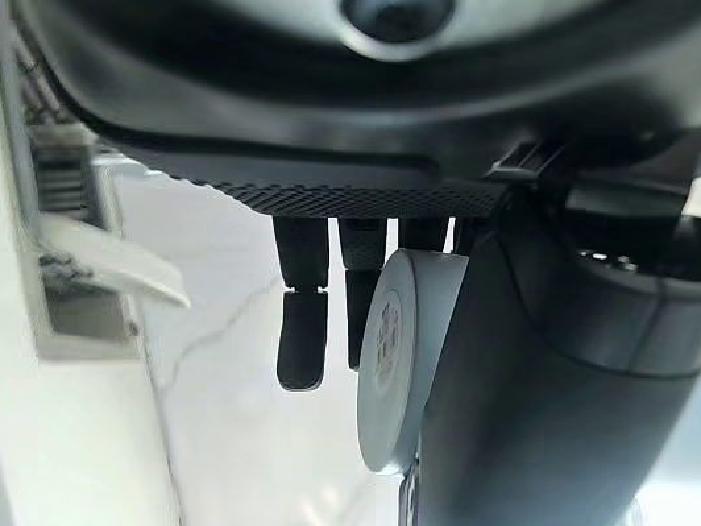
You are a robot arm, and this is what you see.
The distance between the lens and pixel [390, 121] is 0.056 metres.
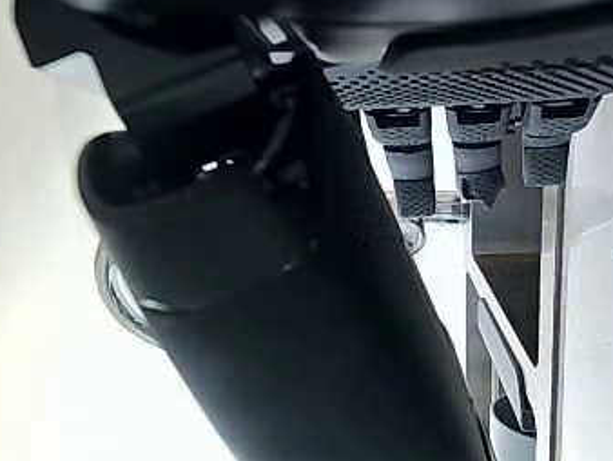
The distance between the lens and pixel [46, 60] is 0.057 metres.
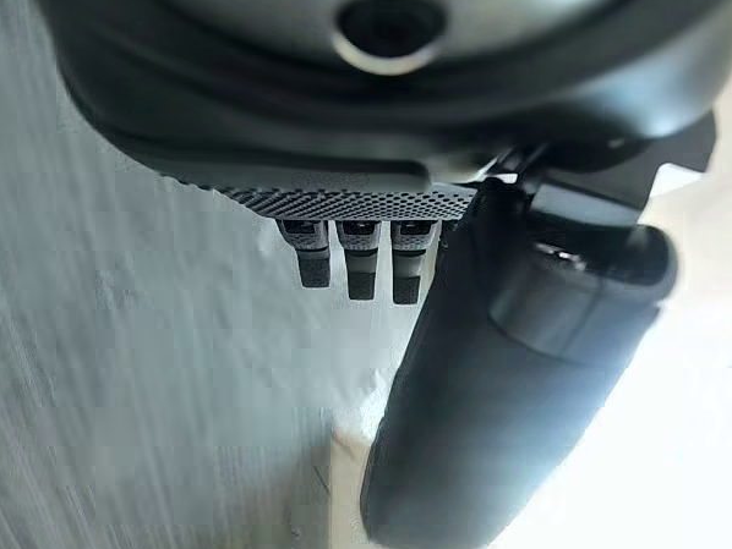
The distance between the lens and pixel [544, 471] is 0.065 metres.
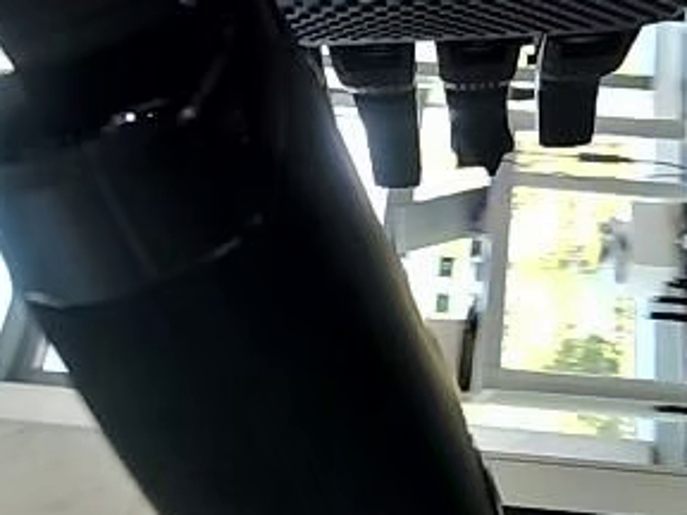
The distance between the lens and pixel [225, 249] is 0.063 metres.
